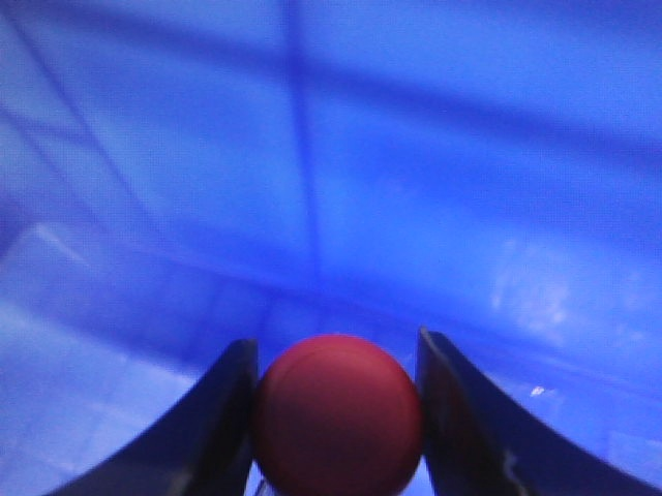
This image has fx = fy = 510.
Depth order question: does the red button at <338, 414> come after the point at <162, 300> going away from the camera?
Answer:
No
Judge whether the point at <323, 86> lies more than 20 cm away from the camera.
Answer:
No
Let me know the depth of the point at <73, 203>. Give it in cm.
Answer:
20.0 cm
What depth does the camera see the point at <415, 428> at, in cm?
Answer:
10.0 cm
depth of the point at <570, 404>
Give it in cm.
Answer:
18.5 cm
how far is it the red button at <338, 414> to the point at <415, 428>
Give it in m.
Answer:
0.015 m
